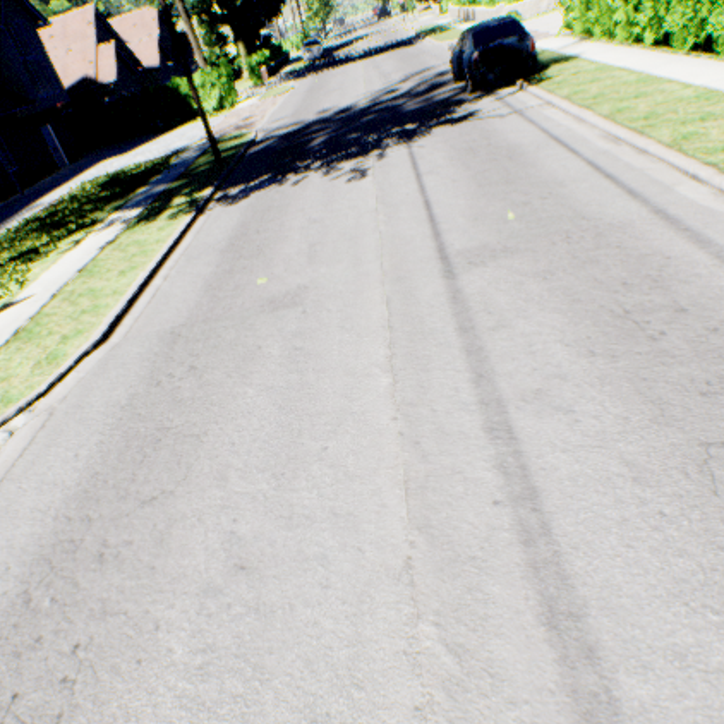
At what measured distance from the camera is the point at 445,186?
1062 centimetres

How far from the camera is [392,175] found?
1219 centimetres

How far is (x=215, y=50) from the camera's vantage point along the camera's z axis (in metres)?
60.5

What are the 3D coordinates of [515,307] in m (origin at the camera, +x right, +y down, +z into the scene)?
(1.66, -0.56, 6.19)

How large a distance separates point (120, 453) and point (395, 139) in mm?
12232

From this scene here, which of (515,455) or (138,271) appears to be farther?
(138,271)

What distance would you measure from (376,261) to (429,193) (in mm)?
2898

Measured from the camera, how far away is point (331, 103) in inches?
965

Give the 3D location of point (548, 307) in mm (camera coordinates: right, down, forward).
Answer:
(1951, -545, 6011)

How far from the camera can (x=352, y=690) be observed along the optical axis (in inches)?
117

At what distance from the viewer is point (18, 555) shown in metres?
4.54

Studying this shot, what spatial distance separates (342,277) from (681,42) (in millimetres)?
12140

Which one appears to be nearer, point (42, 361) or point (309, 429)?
point (309, 429)

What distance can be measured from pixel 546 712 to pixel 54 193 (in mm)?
27650

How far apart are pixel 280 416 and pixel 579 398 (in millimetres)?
2749

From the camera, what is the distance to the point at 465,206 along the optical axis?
9.39 meters

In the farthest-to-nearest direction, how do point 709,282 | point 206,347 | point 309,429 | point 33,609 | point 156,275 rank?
point 156,275 > point 206,347 > point 709,282 > point 309,429 > point 33,609

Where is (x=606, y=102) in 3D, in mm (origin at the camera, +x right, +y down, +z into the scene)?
(5083, -5385, 12386)

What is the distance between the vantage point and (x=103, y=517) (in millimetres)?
4728

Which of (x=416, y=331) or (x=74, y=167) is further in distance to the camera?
(x=74, y=167)

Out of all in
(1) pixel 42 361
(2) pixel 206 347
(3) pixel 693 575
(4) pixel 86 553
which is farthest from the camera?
(1) pixel 42 361

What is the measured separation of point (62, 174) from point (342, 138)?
20.3 metres

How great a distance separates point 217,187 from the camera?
15.7m
